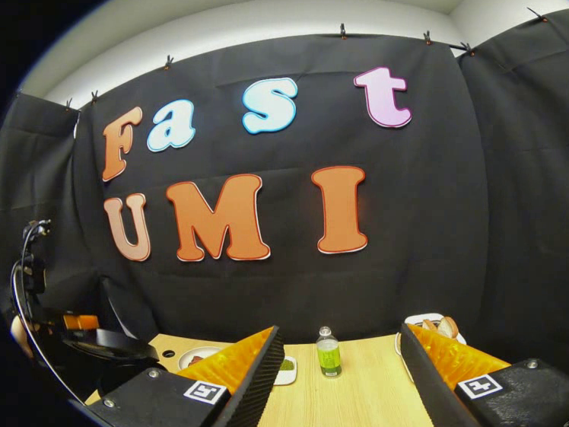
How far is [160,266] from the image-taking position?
883 millimetres

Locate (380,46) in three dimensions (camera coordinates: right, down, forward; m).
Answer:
(0.328, -0.768, 0.702)

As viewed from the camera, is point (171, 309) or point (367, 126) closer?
point (367, 126)

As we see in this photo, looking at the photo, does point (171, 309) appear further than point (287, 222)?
Yes

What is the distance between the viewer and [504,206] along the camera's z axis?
1.936 ft

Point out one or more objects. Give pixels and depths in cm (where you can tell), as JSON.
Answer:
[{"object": "bread", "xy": [437, 322]}, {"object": "bottle", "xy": [327, 353], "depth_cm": 54.3}]

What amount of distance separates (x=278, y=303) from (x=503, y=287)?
2.771 feet

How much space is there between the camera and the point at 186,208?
2.738ft

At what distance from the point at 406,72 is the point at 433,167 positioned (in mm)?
443

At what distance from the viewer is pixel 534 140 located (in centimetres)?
42.9

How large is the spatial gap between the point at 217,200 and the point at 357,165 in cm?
48.7

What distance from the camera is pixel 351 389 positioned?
48.4cm

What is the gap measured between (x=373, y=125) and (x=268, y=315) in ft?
2.779

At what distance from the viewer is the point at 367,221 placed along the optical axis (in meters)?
0.756

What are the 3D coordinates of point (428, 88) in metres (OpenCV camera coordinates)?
(0.507, -0.552, 0.688)

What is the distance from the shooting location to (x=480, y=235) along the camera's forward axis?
688 millimetres

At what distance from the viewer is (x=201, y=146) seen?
2.692 ft
